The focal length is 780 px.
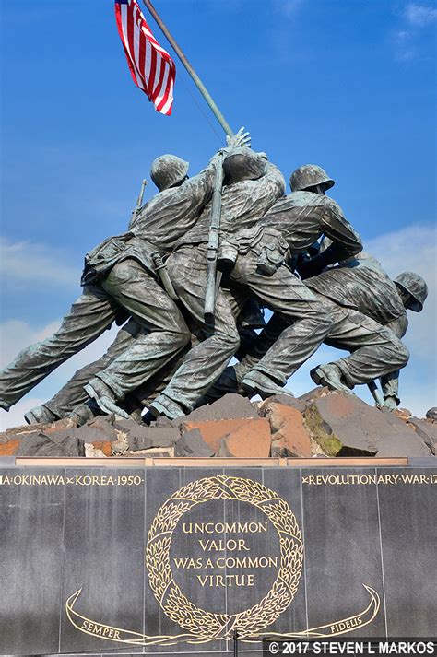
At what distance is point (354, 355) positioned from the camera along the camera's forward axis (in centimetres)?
983

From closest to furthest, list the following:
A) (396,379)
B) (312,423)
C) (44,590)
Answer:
(44,590) → (312,423) → (396,379)

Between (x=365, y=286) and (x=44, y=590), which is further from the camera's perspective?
(x=365, y=286)

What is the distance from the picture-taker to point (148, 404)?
9.68 meters

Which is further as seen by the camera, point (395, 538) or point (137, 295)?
point (137, 295)

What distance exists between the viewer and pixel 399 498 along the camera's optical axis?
7.70 metres

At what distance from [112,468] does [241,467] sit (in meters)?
1.26

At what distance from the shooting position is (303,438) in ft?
27.1

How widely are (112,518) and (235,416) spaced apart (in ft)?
5.92

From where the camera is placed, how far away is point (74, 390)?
9.84m

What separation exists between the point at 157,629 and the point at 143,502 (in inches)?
45.2

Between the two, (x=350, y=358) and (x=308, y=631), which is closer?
(x=308, y=631)

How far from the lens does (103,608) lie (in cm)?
703

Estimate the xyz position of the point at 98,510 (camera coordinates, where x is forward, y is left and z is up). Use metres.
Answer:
(7.40, 1.14, -1.73)

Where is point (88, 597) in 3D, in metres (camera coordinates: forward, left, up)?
(7.05, 1.18, -2.43)

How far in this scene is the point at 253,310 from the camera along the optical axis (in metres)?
10.2

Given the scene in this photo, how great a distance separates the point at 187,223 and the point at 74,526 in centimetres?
433

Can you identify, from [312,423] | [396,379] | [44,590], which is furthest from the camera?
[396,379]

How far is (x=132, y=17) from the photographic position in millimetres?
11898

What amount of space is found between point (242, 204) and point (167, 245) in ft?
3.62

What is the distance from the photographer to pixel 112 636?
273 inches

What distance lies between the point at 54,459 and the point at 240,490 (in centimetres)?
184

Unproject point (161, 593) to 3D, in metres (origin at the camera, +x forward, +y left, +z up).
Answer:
(7.13, 0.52, -2.43)
